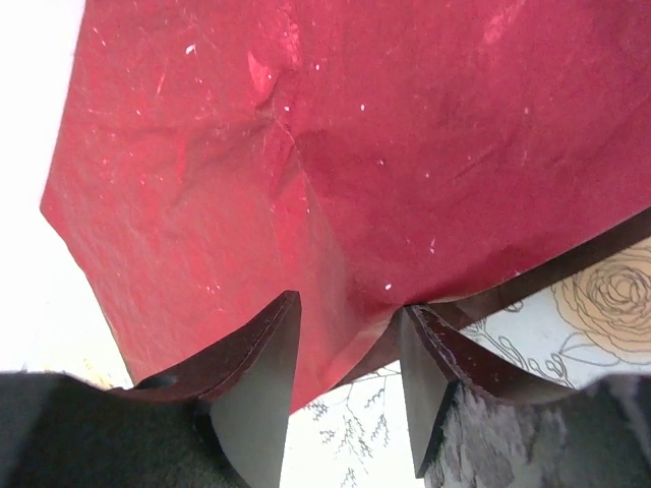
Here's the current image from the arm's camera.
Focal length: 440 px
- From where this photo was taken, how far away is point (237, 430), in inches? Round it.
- Around 3 inches.
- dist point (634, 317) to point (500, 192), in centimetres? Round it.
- Around 5 centimetres.
